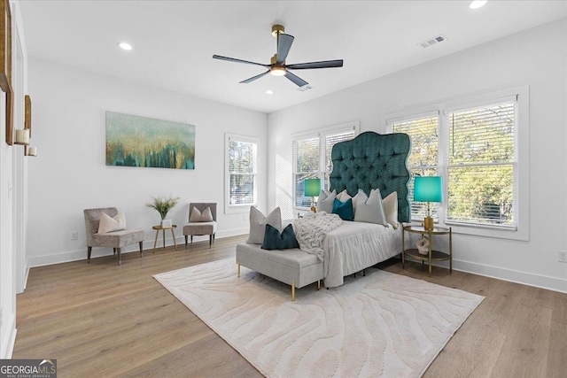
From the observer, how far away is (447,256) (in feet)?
11.4

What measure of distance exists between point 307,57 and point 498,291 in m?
3.76

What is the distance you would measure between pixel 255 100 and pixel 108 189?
329 centimetres

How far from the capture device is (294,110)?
6.10 m

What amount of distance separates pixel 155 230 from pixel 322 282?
3.43m

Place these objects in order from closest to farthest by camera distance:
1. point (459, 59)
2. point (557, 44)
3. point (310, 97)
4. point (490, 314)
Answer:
point (490, 314) < point (557, 44) < point (459, 59) < point (310, 97)

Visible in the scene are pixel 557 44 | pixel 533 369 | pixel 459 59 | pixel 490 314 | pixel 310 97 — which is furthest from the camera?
pixel 310 97

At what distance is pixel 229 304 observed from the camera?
2.60 metres

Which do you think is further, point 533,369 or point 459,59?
point 459,59

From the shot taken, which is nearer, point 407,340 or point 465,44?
point 407,340

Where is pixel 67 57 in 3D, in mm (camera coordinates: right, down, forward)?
(-3116, -1894, 3816)

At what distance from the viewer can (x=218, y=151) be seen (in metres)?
5.89

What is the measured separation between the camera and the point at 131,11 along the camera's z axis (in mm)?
2797

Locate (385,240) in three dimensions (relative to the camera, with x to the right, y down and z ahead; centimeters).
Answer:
(142, 71, 366)

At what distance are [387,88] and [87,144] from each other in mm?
5005

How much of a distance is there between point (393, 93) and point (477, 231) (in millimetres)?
2408

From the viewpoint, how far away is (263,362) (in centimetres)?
176

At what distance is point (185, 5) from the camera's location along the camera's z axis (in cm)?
269

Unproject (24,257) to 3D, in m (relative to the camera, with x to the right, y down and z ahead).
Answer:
(-3.14, 0.83, 3.21)

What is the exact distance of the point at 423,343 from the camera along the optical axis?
196cm

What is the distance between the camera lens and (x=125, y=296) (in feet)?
9.29

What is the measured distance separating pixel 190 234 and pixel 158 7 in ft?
11.4

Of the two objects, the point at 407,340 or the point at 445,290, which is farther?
the point at 445,290
